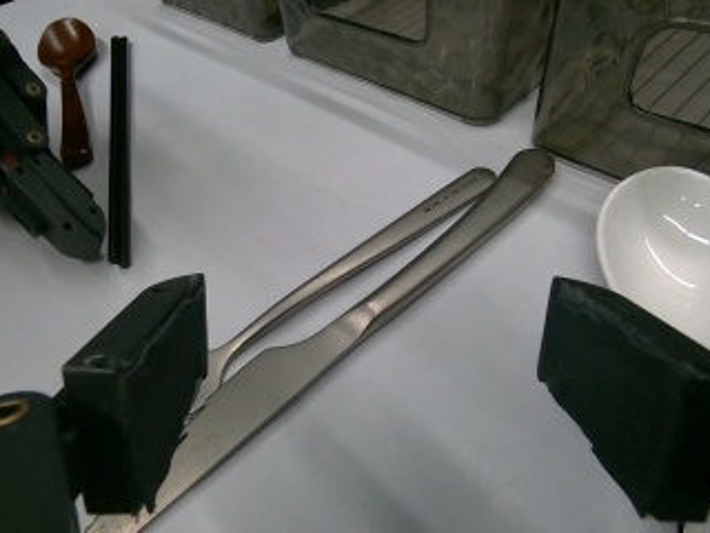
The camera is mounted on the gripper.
* **the surface at (265,474)–the black chopstick @ (120,145) distance:** 20.0 centimeters
* **the black chopstick @ (120,145) distance from viewpoint:** 25.4 centimeters
* **the surface at (265,474) range from camera:** 13.5 centimeters
* **true distance the surface at (467,76) to the surface at (688,416):** 18.2 centimeters
* **nearer item, the surface at (467,76) vs the surface at (684,260):** the surface at (684,260)
